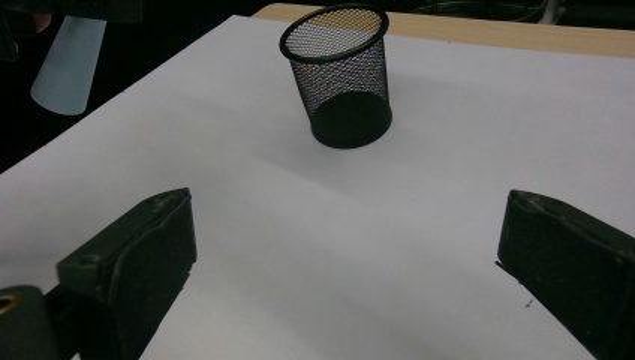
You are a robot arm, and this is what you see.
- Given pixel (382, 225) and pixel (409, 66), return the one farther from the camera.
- Pixel (409, 66)
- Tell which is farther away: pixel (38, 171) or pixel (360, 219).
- Pixel (38, 171)
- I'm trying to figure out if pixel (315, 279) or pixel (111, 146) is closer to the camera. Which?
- Pixel (315, 279)
